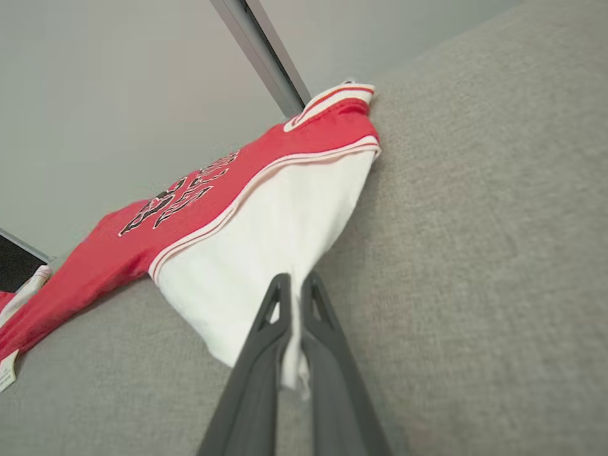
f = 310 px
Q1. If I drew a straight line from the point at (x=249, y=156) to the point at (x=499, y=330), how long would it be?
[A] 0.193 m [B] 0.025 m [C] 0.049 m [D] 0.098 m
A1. A

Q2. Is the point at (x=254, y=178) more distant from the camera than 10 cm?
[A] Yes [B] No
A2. A

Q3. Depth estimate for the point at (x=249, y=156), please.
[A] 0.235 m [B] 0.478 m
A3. A

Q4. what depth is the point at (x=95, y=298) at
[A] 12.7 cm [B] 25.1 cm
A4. B

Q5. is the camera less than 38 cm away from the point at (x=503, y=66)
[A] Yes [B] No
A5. A

